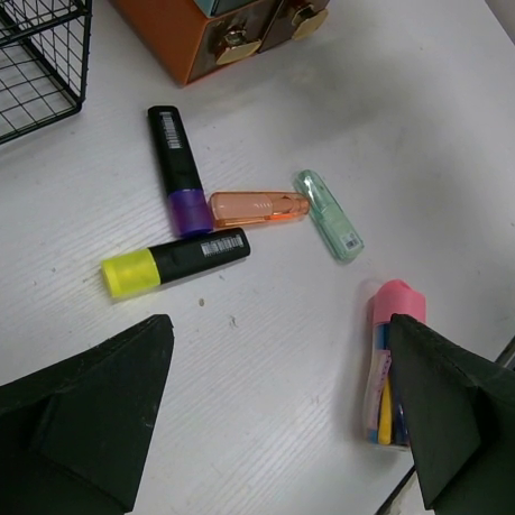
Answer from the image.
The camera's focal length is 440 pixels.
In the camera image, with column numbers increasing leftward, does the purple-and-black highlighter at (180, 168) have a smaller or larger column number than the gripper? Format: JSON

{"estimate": "larger"}

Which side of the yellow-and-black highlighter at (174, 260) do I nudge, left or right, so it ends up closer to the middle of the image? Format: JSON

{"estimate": "left"}

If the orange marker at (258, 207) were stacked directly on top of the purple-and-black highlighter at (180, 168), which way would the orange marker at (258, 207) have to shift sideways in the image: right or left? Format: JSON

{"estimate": "left"}

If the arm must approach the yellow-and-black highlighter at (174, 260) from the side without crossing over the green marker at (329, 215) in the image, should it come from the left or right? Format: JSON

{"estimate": "left"}

